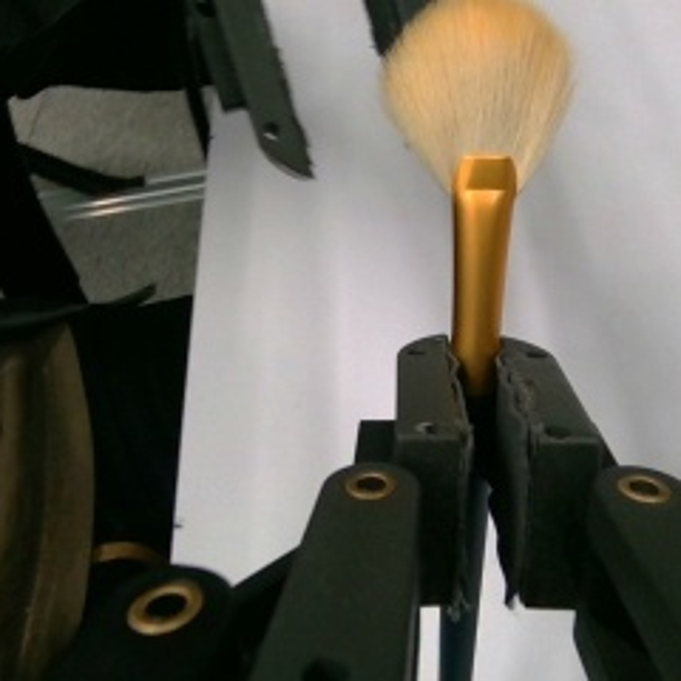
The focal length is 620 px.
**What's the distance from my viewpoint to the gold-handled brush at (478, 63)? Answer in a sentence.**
The gold-handled brush at (478, 63) sits 8.9 cm from the camera.

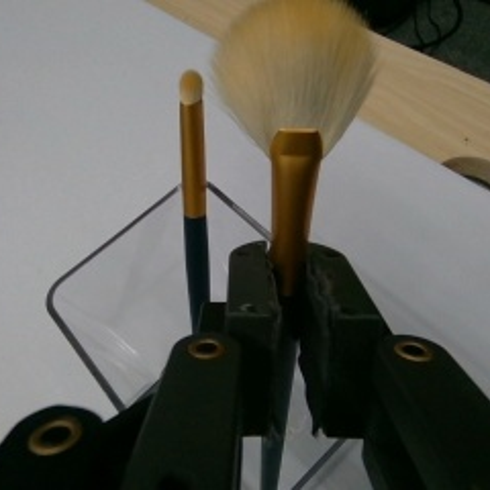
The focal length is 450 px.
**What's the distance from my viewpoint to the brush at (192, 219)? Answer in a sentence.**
The brush at (192, 219) sits 14.1 cm from the camera.

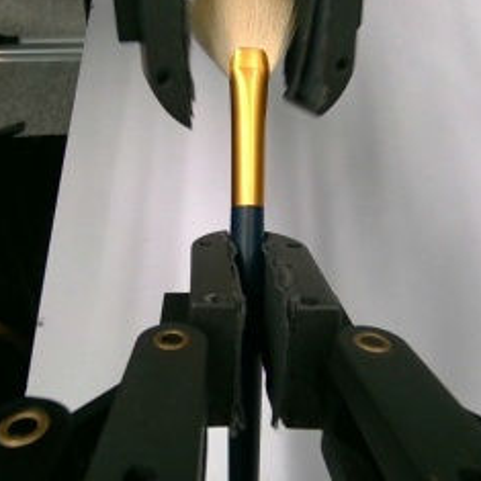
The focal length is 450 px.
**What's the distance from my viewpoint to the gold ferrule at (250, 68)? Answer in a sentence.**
The gold ferrule at (250, 68) sits 8.9 cm from the camera.

